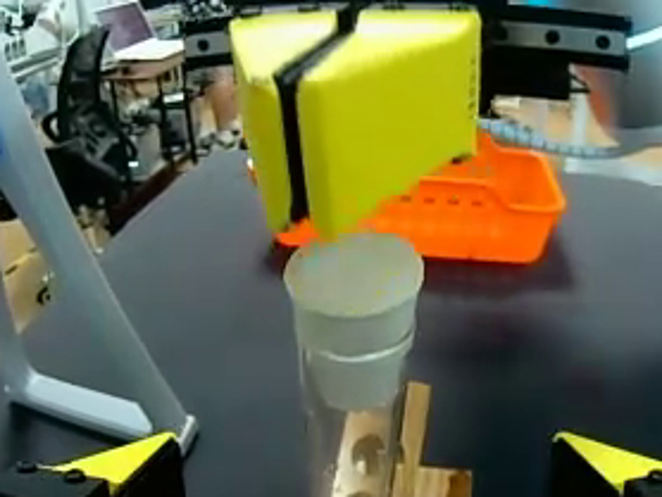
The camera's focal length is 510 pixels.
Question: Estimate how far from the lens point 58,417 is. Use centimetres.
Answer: Along the camera's viewing axis, point 58,417 is 31.4 cm out.

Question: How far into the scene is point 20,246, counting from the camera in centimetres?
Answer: From the viewpoint of this photo, point 20,246 is 213.9 cm away.

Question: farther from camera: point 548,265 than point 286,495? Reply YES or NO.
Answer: YES

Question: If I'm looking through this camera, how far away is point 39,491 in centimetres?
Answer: The distance between the lens and point 39,491 is 6.0 cm.

